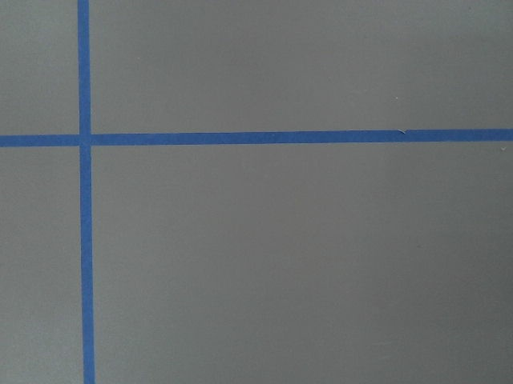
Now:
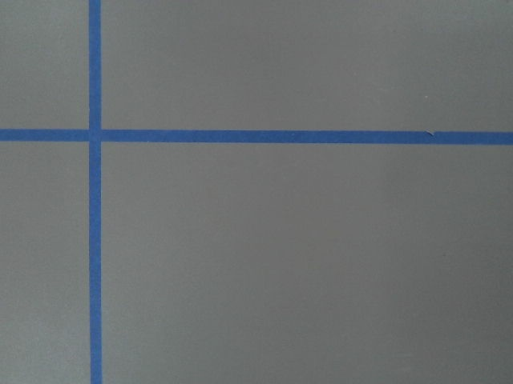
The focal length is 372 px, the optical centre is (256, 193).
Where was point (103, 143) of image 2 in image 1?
[92, 147]
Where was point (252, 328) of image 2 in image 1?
[239, 321]
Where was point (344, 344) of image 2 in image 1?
[326, 334]
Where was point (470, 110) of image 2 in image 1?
[438, 110]
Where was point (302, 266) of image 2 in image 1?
[284, 260]
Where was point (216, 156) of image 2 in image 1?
[201, 157]
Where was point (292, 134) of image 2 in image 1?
[272, 135]
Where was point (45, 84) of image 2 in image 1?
[37, 92]
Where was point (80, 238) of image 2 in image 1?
[72, 239]
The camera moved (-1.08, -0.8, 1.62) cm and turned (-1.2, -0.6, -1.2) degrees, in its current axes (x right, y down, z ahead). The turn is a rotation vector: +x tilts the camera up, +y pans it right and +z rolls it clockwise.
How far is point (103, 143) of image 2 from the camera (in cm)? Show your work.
Same point in image 1: (92, 147)
Lens distortion: small
Without the rotation = (92, 147) rotated by (1.2, 0.6, 1.2) degrees = (97, 136)
Disparity in y = 136 − 143 = -7 px, too small to triangulate
Depth ≈ 30.4 cm
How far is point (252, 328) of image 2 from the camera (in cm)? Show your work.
Same point in image 1: (239, 321)
Lens distortion: small
Without the rotation = (239, 321) rotated by (1.2, 0.6, 1.2) degrees = (240, 312)
Disparity in y = 312 − 328 = -16 px
Pixels from centre = 312 − 193 = 119 px
Depth = (focal length × move down − pixels from centre × move ahead) ÷ disparity = (372 × (-0.8) − 119 × 1.62) ÷ (-16) = (-297.6 − 192.78) ÷ (-16) = -490.38 ÷ (-16) = 30.6 cm
